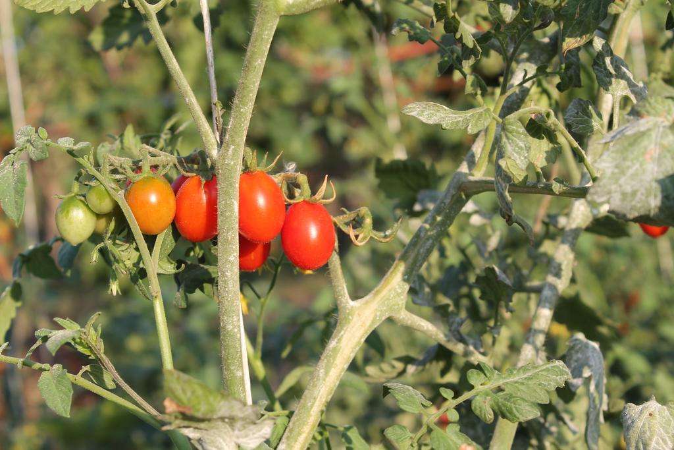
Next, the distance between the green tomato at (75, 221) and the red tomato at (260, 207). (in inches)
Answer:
4.2 in
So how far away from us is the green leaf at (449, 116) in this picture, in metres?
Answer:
Approximately 0.609 m.
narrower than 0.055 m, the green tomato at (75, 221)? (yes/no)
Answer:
Yes
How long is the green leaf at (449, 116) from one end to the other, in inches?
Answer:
That's around 1.9 in.
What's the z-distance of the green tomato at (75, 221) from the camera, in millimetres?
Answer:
It's roughly 639 mm from the lens.
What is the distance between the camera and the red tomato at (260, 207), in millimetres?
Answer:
Approximately 624 mm.
